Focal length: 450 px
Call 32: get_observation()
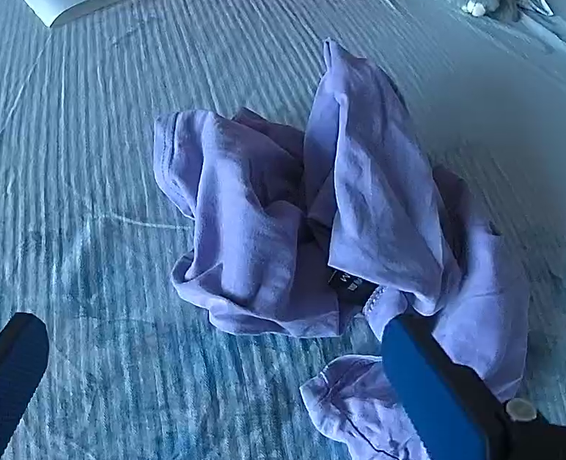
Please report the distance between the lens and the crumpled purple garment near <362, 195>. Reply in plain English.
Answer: The depth is 23.5cm.
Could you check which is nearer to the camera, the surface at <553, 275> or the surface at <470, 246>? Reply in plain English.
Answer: I'd say the surface at <470, 246>.
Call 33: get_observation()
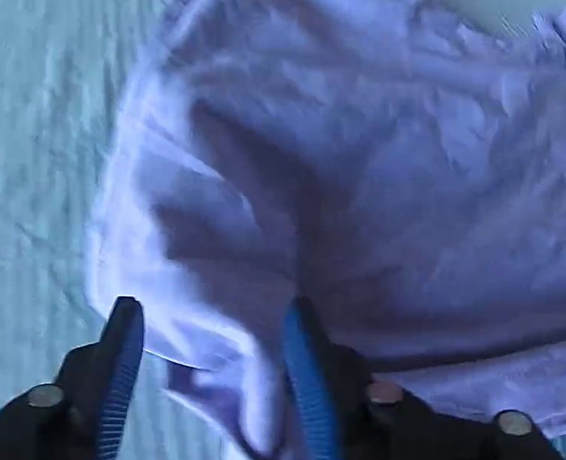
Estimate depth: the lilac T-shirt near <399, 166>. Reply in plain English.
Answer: 25.2cm or so.
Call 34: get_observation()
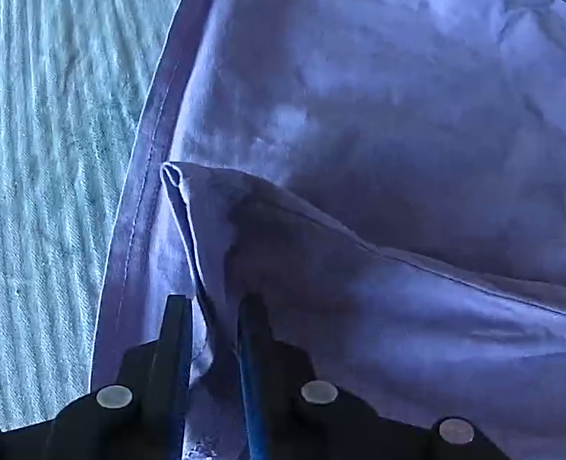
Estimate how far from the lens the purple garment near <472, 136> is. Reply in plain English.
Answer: 18.4cm from the camera.
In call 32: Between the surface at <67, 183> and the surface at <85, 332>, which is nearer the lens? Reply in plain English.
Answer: The nearer one is the surface at <85, 332>.
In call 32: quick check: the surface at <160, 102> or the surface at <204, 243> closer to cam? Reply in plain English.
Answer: The surface at <204, 243> is in front.
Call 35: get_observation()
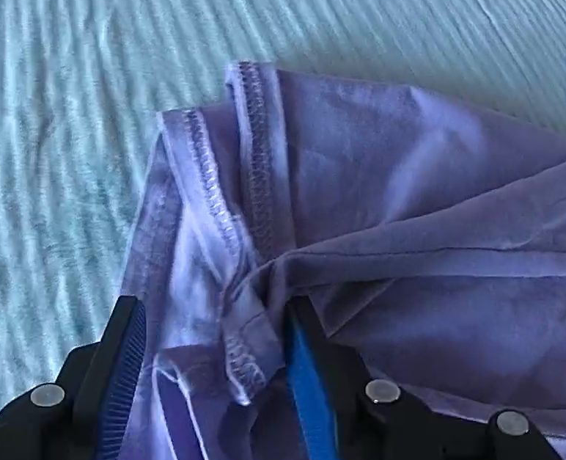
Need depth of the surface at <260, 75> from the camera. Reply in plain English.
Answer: 15.4cm.
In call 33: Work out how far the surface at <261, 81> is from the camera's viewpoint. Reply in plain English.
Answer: Close to 25.0cm.
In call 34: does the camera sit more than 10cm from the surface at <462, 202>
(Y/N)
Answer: Y
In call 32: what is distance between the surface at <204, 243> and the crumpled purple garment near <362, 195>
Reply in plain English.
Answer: Somewhere around 8.6cm.
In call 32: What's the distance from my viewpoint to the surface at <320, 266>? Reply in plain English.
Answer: Around 24.4cm.
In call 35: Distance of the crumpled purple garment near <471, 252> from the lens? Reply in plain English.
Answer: It's about 14.7cm away.
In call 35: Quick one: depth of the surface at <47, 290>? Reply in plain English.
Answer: Somewhere near 13.4cm.
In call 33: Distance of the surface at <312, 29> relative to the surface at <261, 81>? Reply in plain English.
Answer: It comes to 8.1cm.
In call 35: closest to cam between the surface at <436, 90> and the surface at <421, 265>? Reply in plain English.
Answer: the surface at <421, 265>
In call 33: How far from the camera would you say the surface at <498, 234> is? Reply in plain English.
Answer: About 24.1cm from the camera.
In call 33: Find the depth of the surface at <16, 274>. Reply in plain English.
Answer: 18.8cm from the camera.
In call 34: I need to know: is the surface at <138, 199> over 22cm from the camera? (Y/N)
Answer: N
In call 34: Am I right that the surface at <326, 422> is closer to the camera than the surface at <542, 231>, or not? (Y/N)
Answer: Y
